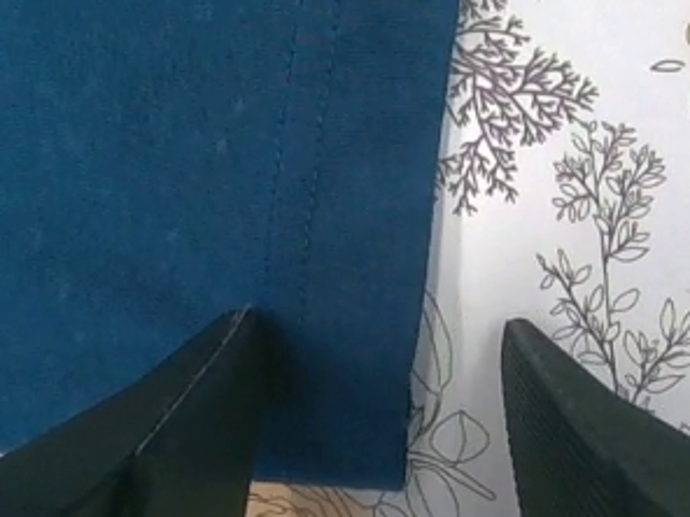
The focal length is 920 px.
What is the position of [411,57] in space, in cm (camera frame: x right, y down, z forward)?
(1.1, -3.3, 14.7)

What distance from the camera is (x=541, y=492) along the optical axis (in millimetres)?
112

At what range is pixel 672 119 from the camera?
0.145 meters

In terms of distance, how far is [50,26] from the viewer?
151 millimetres

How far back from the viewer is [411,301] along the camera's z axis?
152 millimetres

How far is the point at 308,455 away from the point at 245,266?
0.111ft

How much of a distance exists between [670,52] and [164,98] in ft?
0.271

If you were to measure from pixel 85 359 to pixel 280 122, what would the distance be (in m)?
0.053

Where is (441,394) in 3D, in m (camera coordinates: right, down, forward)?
(0.016, 0.023, 0.155)

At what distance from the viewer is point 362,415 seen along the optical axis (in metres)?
0.155

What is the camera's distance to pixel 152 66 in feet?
0.492

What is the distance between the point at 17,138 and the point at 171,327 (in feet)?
0.133

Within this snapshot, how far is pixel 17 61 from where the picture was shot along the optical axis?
15.2 centimetres

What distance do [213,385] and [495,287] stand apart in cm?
5.7

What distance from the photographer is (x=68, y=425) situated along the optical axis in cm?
9.9

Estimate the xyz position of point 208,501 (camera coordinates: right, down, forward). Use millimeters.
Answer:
(-16, 29, 113)

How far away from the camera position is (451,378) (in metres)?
0.154

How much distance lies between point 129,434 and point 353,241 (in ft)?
0.212
